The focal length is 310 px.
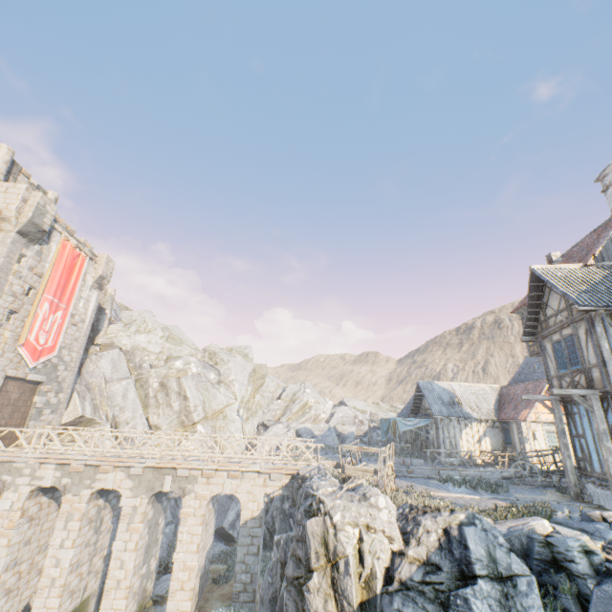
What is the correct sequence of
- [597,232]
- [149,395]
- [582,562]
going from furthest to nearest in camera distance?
[149,395] → [597,232] → [582,562]

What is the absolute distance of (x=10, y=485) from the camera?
15578 mm

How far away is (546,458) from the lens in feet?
72.2

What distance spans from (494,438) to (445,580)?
21.8m

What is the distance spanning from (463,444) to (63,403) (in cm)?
3062

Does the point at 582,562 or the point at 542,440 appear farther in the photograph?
the point at 542,440

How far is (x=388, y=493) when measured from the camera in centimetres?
1062

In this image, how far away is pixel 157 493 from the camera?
55.2 ft

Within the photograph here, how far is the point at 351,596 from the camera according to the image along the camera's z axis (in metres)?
7.49

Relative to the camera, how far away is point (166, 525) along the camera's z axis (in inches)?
969

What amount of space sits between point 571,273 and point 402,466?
14.3m

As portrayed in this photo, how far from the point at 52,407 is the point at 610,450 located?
30659mm

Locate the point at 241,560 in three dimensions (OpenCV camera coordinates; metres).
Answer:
(-3.20, 12.64, 15.18)

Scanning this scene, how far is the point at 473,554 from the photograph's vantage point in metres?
6.99

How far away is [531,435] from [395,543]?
67.8 feet

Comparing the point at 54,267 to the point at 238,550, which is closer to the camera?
the point at 238,550

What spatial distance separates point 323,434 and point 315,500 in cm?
2538

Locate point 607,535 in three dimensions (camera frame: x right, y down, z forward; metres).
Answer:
(7.28, 5.53, 7.38)

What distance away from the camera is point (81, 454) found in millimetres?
16625

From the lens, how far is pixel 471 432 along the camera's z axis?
24.5 m

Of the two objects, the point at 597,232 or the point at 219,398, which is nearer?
the point at 597,232

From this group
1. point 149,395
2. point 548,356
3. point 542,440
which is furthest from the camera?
point 149,395

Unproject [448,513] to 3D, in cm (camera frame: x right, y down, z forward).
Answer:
(377, 553, 813)
